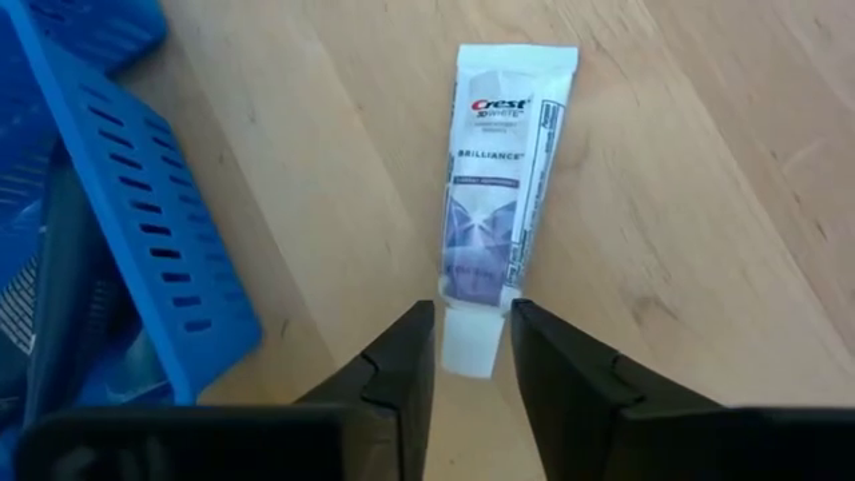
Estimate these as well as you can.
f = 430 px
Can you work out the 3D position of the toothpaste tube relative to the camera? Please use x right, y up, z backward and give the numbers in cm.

[1.9, 1.5, -12.3]

